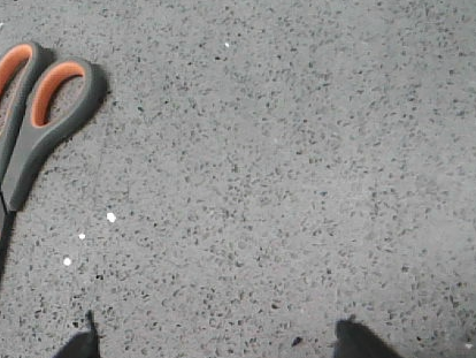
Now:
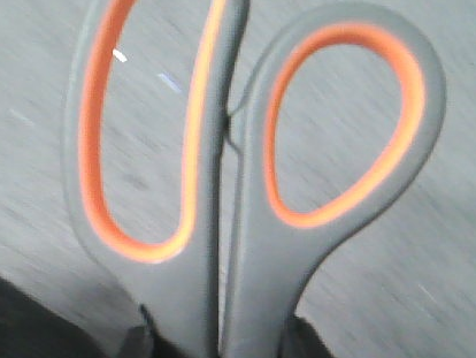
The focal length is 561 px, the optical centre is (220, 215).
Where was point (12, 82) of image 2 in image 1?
out of view
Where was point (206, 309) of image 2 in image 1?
moved
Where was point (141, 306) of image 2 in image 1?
moved
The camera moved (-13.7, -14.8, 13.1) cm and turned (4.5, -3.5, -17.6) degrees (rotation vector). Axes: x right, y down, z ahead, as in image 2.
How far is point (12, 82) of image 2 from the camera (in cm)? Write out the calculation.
Match in image 1: out of view, so can't triangulate
Estimated depth ~ 37.5 cm
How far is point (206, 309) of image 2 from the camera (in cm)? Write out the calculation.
Match in image 1: it moved, so can't triangulate
Estimated depth ~ 10.9 cm
